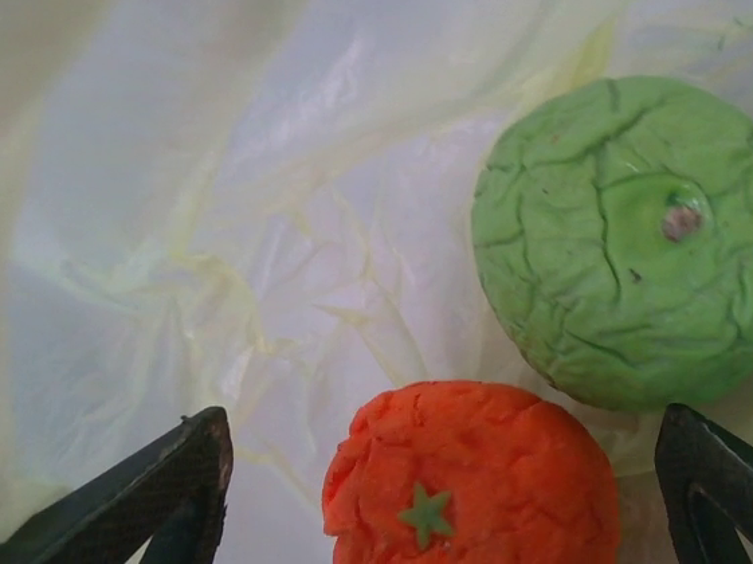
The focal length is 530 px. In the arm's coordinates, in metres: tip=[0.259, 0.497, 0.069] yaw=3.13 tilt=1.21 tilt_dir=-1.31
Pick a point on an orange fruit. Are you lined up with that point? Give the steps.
Orange fruit: at (470, 477)
Spot straight below the gripper: (488, 454)
Error right in the image ≈ -0.004 m
Error up in the image ≈ -0.004 m
Image right, in the arm's axes = (cos(yaw), sin(yaw)) = (cos(3.13), sin(3.13)) = (-1.000, 0.012)
Image up, in the arm's axes = (-sin(yaw), cos(yaw)) = (-0.012, -1.000)
Move = error right × image right + error up × image up = -0.004 × (-1.000, 0.012) + (-0.004) × (-0.012, -1.000) = (0.004, 0.004) m
Target = tip + move = (0.259, 0.497) + (0.004, 0.004) = (0.263, 0.501) m
Distance to move = √(0.004² + 0.004²) = 0.006 m
Lined up (within 0.02 m)? 0.006 < 0.02, so yes
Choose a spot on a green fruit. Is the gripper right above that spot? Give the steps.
Green fruit: at (644, 242)
Spot straight below the gripper: (488, 454)
Error right in the image ≈ 0.042 m
Error up in the image ≈ 0.024 m
Image right, in the arm's axes = (cos(yaw), sin(yaw)) = (cos(3.13), sin(3.13)) = (-1.000, 0.012)
Image up, in the arm's axes = (-sin(yaw), cos(yaw)) = (-0.012, -1.000)
Move = error right × image right + error up × image up = 0.042 × (-1.000, 0.012) + 0.024 × (-0.012, -1.000) = (-0.042, -0.023) m
Target = tip + move = (0.259, 0.497) + (-0.042, -0.023) = (0.217, 0.474) m
Distance to move = √((-0.042)² + (-0.023)²) = 0.048 m
Lined up (within 0.02 m)? 0.048 ≥ 0.02, so no
